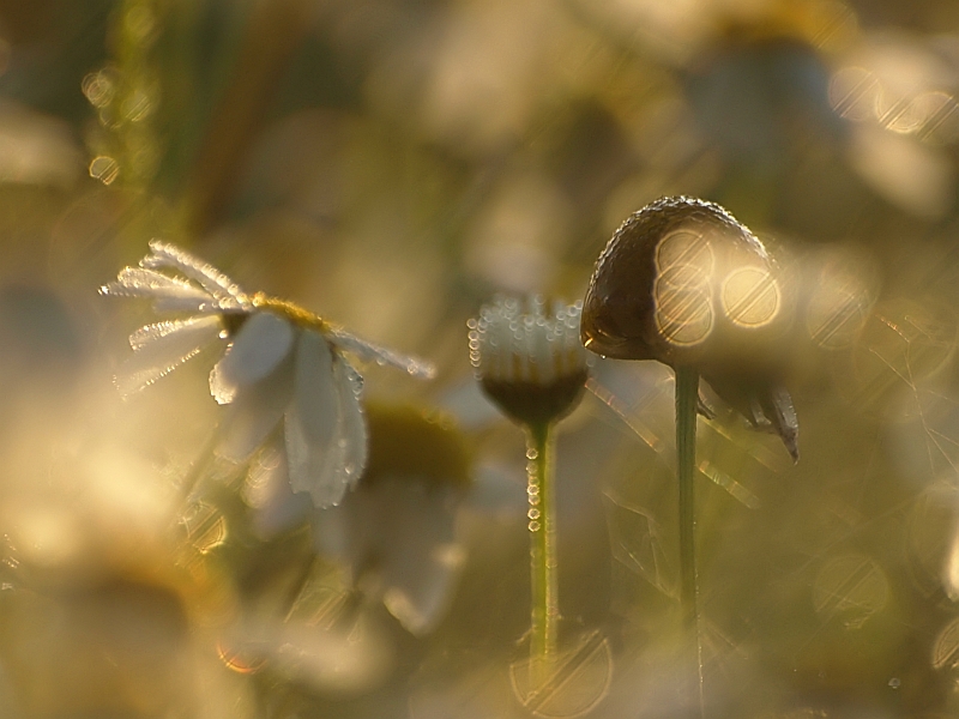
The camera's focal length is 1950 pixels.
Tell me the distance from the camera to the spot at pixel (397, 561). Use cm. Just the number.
13.0
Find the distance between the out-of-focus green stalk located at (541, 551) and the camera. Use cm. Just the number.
11.5
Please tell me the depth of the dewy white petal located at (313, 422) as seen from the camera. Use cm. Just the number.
11.0
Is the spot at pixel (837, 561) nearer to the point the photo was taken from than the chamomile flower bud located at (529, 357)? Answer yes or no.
no
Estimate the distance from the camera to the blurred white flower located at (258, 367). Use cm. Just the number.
11.0
